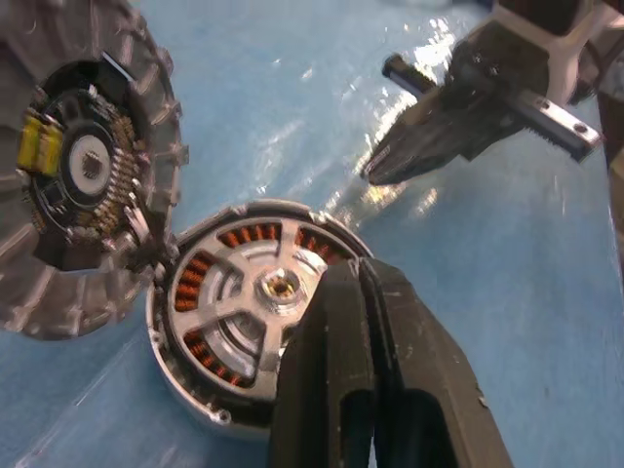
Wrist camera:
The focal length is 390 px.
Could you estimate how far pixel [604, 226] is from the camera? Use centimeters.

Roughly 32.8 cm

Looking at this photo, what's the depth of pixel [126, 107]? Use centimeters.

Roughly 12.0 cm

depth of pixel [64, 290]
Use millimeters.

Roughly 99 mm

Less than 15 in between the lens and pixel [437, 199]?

Yes

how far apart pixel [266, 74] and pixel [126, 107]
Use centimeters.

Roughly 19.9 cm

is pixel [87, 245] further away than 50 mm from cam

Yes

